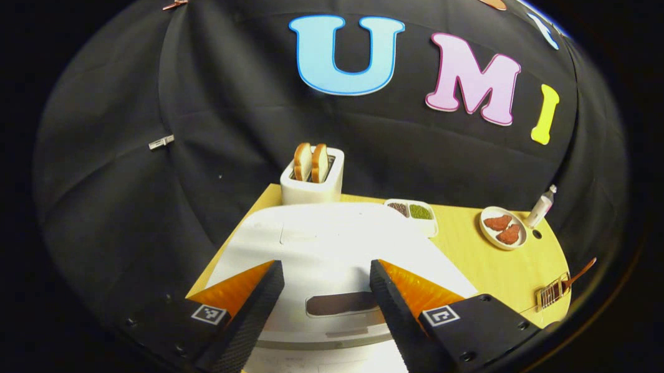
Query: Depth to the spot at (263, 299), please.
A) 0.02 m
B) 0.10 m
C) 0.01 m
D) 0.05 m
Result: B
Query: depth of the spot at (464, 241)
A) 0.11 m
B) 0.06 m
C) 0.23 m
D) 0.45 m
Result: D
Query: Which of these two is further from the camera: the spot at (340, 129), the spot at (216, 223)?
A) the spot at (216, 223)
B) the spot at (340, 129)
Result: A
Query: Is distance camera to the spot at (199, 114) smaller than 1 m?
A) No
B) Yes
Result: B
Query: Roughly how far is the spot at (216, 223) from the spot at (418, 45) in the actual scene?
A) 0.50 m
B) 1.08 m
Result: B
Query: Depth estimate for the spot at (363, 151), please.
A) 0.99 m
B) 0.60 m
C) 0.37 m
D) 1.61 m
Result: B
